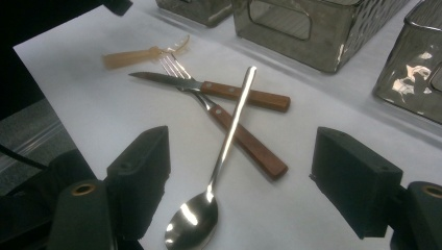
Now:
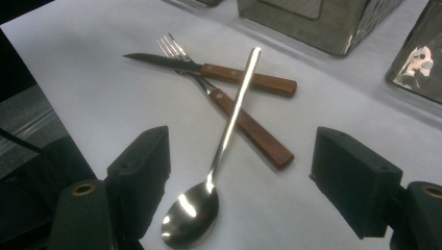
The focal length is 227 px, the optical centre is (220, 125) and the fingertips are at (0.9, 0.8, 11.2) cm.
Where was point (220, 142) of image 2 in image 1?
[219, 154]
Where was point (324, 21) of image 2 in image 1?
[314, 41]
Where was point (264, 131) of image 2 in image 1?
[260, 144]
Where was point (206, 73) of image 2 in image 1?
[206, 90]
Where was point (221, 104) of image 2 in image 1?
[220, 119]
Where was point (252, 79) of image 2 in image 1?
[249, 95]
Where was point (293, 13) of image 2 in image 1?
[285, 33]
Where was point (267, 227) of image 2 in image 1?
[264, 234]
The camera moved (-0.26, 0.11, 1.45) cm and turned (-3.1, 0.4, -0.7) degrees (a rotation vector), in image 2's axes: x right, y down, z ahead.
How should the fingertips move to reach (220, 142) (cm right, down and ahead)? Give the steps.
In image 1: (219, 154)
Lens distortion: small
Without the rotation = (219, 154) rotated by (3.1, -0.4, 0.7) degrees = (217, 142)
Parallax in x = 217 - 220 = -3 px, too small to triangulate
Estimated depth ≈ 18.8 cm
Right of the camera = (x - centre x) · depth / focal length = (220 - 220) · 18.8 / 227 = 0.0 cm
Down from the camera = (y - centre y) · depth / focal length = (142 - 125) · 18.8 / 227 = 1.4 cm
Offset = (right, down, depth) - fingertips = (0.0, 1.4, 18.8) - (0.9, 0.8, 11.2) = (-0.9, 0.6, 7.6) cm
Between the fingers? no
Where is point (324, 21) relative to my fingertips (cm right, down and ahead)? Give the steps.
In image 1: (314, 41)
Lens distortion: small
Without the rotation = (314, 41) rotated by (3.1, -0.4, 0.7) degrees = (315, 28)
Parallax in x = 315 - 324 = -9 px, too small to triangulate
Estimated depth ≈ 21.0 cm
Right of the camera ≈ 9.8 cm
Down from the camera ≈ -9.8 cm
Offset = (right, down, depth) - fingertips = (9.8, -9.8, 21.0) - (0.9, 0.8, 11.2) = (8.9, -10.6, 9.8) cm
Between the fingers? no
